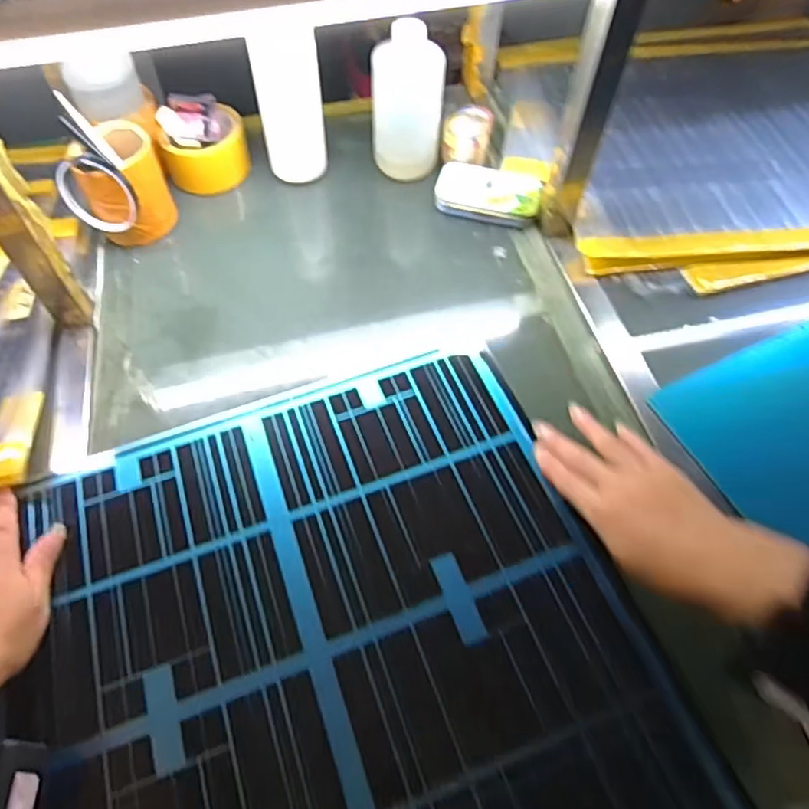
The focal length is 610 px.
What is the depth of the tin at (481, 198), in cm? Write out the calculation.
Edge pixels: (434, 185), (541, 204)
Actual size ≈ 12.3 cm
Size in the image = √((541 - 434)² + (204 - 185)²) = 109 px
Distance from the camera = focal length × actual size / size in the image = 610 × 12.3 / 109 = 68.8 cm
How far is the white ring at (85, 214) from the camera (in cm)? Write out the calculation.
Edge pixels: (57, 193), (135, 193)
Actual size ≈ 7.8 cm
Size in the image = 135 - 57 = 78 px
Distance from the camera = focal length × actual size / size in the image = 610 × 7.8 / 78 = 61.0 cm
